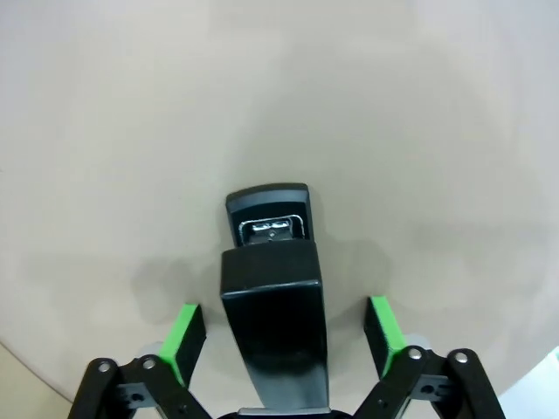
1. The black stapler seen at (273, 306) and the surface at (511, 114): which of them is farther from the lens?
surface at (511, 114)
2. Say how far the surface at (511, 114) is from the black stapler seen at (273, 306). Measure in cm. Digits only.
13.3
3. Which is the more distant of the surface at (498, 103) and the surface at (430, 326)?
surface at (430, 326)
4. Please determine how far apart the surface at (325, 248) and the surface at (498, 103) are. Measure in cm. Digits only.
10.4
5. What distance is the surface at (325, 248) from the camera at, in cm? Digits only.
13.5
